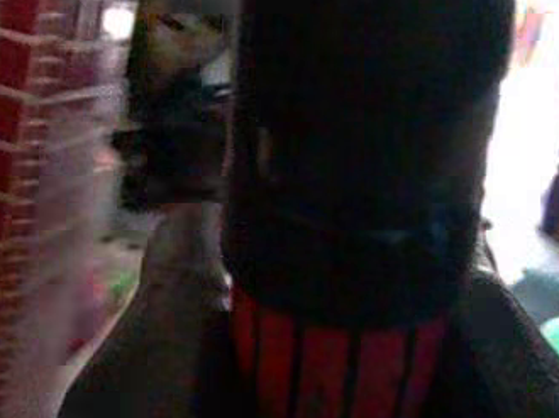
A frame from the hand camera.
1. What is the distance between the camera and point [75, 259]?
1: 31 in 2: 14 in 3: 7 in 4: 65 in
1
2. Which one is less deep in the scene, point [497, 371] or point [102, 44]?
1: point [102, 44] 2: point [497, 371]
2
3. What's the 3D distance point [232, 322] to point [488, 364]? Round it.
1 in
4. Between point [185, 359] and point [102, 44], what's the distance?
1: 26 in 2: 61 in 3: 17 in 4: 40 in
1
